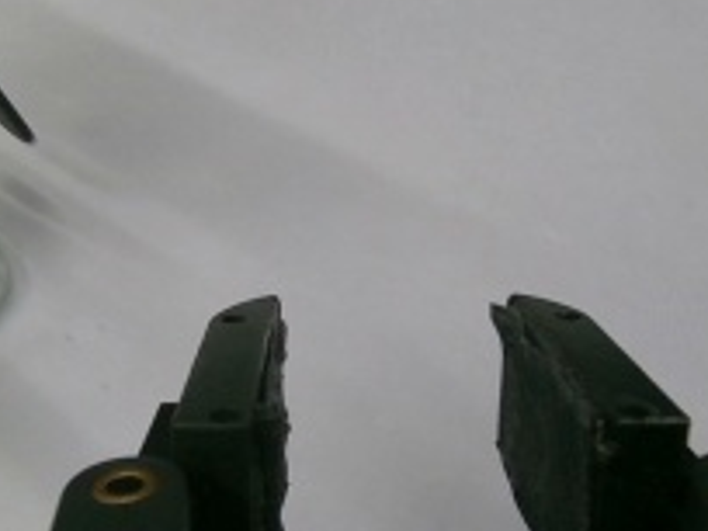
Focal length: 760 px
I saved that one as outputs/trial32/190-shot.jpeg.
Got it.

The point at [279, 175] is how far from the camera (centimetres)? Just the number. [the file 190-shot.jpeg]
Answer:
26
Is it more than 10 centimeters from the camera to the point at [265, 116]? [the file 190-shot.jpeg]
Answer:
yes
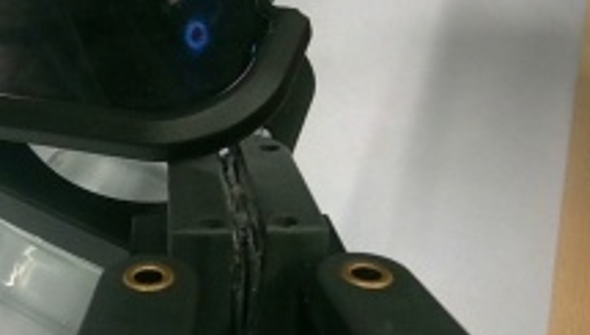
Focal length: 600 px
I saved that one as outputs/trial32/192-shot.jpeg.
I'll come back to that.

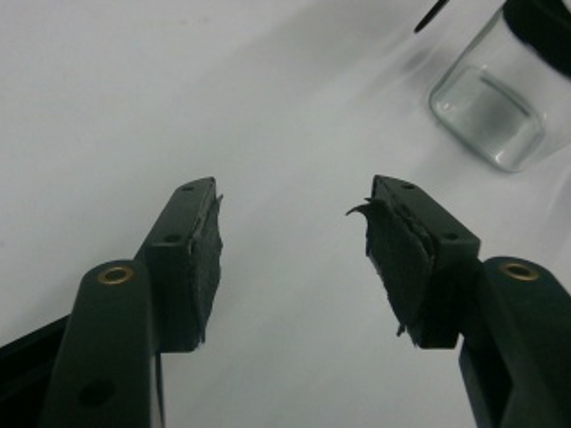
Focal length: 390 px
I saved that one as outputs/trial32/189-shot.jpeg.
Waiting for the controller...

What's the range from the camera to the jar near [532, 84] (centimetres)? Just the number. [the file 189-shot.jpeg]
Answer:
19
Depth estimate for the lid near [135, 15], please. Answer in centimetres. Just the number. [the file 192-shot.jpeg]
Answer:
11
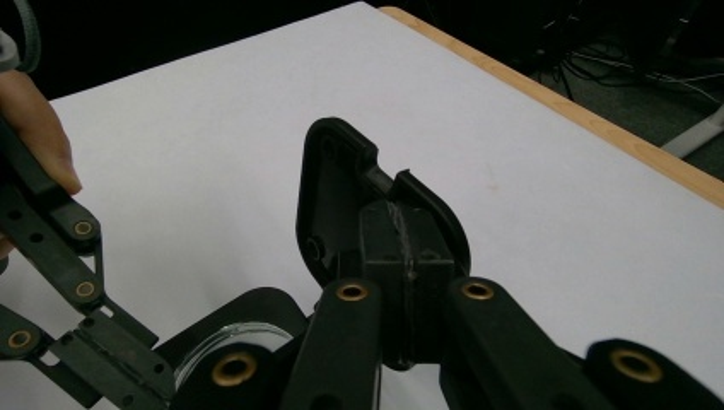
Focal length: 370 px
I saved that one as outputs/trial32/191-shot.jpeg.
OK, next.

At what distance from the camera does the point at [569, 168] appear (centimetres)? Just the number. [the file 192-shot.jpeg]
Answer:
29
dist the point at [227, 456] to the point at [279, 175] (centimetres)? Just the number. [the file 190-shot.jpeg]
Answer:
19
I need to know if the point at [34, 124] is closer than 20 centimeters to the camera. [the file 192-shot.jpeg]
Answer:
yes
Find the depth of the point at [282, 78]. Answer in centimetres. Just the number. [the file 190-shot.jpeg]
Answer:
29
